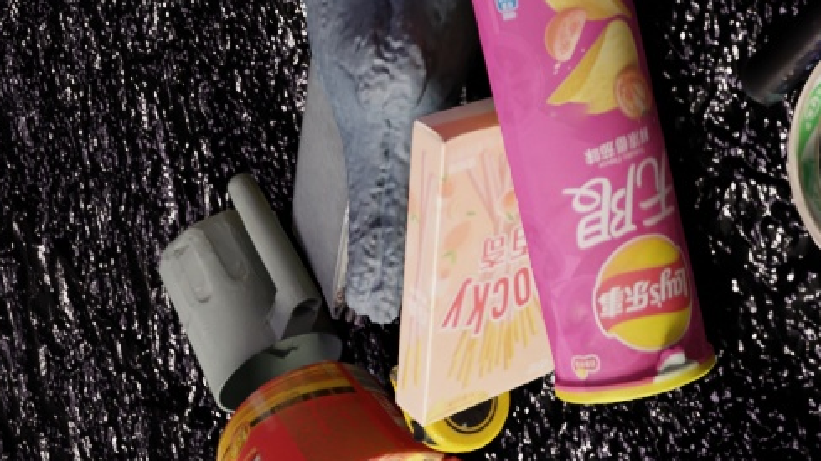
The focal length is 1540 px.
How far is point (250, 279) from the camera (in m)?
0.912
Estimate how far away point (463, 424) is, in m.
0.796
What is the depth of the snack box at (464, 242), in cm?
72.7
